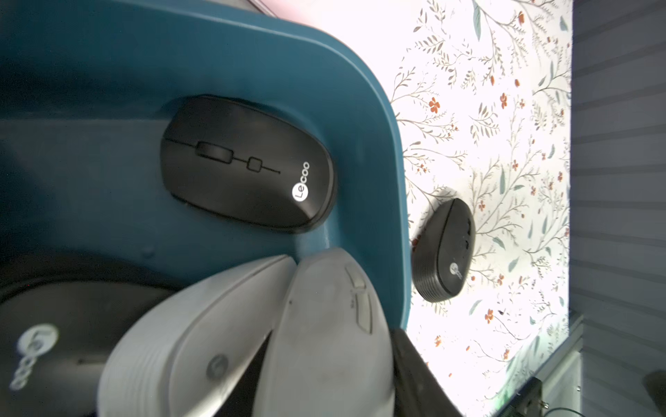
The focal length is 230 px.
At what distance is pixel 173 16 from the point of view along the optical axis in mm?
72

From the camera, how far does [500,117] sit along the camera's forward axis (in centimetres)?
27.7

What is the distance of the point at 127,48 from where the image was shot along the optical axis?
8.0 cm

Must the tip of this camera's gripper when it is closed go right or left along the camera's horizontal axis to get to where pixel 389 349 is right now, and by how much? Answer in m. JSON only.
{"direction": "right", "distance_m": 0.018}

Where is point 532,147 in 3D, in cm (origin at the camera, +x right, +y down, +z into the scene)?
(27.4, -7.9, 31.9)

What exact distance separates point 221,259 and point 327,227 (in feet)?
0.232

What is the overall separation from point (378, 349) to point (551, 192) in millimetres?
437

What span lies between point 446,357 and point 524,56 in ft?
1.169

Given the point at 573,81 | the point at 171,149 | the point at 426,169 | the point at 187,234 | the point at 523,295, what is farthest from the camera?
the point at 573,81

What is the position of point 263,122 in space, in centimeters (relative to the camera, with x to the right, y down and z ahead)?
(-3.4, -4.0, 11.7)

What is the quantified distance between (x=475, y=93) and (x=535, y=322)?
0.334m

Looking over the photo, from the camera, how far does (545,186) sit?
1.135ft

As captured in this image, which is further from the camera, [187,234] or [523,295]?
[523,295]

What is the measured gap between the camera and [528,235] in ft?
1.074

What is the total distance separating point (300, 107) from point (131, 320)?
0.125 metres

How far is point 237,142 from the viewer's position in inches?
4.43

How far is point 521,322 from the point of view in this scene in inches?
13.08

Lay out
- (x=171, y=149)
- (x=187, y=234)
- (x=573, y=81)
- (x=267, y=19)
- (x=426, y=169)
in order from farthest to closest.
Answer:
(x=573, y=81) → (x=426, y=169) → (x=187, y=234) → (x=171, y=149) → (x=267, y=19)

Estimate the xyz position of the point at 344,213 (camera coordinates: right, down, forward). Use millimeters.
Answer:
(8, 3, 158)

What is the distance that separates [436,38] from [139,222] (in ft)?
0.883

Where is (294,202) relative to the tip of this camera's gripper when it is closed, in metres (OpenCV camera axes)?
(-0.020, -0.054, 0.030)

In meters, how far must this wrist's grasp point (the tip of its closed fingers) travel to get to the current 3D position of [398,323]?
0.045

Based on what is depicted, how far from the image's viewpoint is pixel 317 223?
0.463ft

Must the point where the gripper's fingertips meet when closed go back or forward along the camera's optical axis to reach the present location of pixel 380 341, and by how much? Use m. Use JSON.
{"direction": "back", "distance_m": 0.025}

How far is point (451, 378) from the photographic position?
0.260 metres

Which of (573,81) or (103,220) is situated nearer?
(103,220)

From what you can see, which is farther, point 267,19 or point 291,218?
point 291,218
